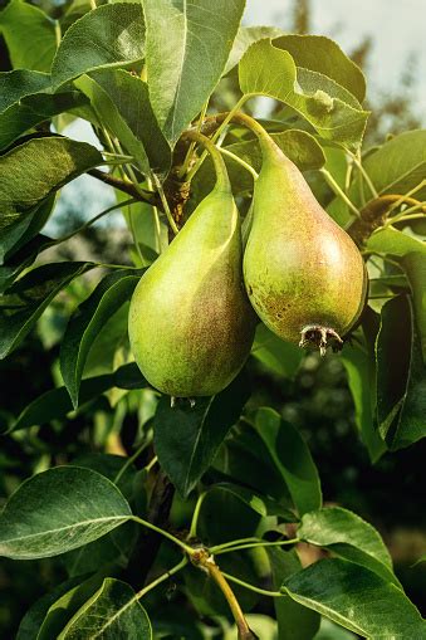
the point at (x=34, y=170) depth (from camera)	0.501 m
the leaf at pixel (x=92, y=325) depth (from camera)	0.511 m
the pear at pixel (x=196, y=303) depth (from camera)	0.455 m
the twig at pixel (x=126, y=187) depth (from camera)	0.549 m
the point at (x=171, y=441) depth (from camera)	0.563 m
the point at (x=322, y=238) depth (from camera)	0.451 m
